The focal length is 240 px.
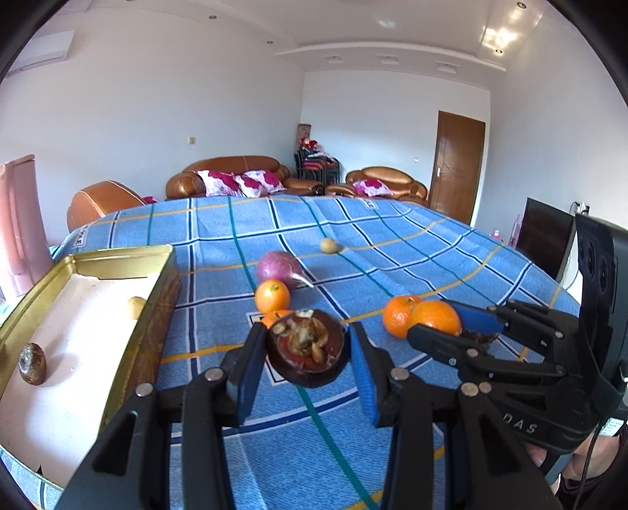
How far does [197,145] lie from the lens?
8.092 ft

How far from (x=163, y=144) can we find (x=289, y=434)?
9.508 feet

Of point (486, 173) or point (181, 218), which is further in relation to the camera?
point (486, 173)

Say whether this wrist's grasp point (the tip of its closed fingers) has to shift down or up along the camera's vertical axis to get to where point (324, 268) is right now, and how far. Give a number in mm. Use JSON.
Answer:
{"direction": "up", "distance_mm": 35}

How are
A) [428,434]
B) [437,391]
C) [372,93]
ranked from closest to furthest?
[428,434]
[437,391]
[372,93]

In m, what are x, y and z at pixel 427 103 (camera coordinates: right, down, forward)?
(2.103, -2.885, 3.067)

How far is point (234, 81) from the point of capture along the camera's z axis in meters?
2.492

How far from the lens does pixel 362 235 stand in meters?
0.449

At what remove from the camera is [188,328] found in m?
0.212

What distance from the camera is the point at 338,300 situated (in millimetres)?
277

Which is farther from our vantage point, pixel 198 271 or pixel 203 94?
pixel 203 94

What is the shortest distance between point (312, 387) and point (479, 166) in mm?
4641

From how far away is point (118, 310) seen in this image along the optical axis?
0.208m

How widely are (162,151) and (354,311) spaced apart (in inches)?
110.12

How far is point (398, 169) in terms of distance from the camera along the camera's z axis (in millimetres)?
3758

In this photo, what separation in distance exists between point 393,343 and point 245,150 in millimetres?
3638

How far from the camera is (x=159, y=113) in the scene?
1.826 m

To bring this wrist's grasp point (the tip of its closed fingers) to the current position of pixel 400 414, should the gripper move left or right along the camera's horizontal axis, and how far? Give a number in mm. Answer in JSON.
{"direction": "right", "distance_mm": 29}

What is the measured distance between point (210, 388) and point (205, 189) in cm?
257.0

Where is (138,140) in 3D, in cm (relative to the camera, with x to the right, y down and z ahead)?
(-174.0, -132.7, 176.5)

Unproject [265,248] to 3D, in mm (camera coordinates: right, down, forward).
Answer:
(-68, -32, 387)

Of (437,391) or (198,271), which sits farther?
(198,271)

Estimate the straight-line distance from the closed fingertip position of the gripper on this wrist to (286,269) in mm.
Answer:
133

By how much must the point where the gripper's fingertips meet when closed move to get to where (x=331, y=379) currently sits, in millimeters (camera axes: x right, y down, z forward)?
(11, 16, -29)

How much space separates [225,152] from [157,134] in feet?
3.586

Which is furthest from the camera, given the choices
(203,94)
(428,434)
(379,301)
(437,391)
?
(203,94)

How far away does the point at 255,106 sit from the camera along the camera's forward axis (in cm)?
302.7
